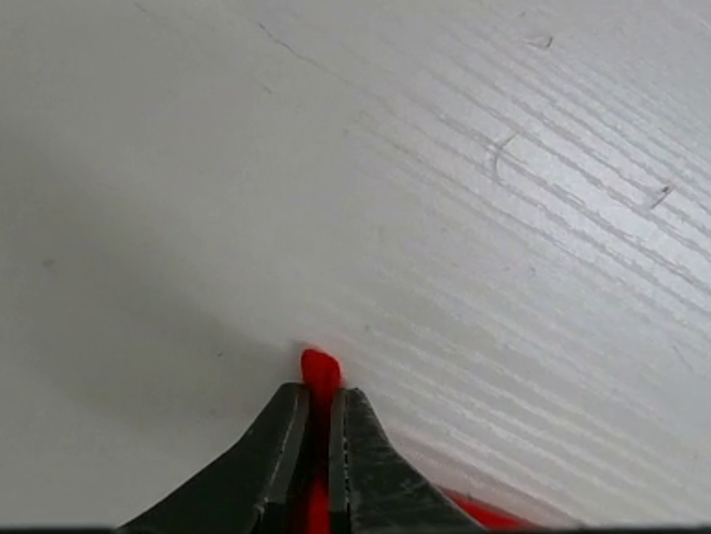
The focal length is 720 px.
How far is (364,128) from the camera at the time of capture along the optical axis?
0.462ft

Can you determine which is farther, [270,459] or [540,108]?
[540,108]

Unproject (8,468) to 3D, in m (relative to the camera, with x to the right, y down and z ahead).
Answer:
(-0.073, 0.042, 0.147)

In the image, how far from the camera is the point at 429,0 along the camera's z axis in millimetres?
138

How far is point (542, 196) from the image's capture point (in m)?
0.145

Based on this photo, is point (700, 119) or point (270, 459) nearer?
point (270, 459)

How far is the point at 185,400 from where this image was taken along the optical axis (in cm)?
14.7

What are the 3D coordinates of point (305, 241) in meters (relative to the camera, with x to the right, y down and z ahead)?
(-0.010, -0.005, 0.144)

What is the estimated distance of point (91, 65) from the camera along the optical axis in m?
0.136

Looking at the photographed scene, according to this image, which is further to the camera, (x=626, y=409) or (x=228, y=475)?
(x=626, y=409)

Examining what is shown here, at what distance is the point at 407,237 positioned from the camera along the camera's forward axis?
0.475ft

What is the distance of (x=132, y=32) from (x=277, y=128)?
3.1 cm

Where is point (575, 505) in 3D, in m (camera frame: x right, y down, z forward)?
(0.049, 0.053, 0.157)

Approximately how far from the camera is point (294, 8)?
137 millimetres

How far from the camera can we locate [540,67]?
0.141 metres

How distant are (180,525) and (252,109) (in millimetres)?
85

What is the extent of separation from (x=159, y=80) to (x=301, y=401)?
2.57 inches

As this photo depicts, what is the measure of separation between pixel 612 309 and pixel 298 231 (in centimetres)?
6.7

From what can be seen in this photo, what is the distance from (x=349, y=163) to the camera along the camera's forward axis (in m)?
0.142

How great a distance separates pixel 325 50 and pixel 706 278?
0.090 meters
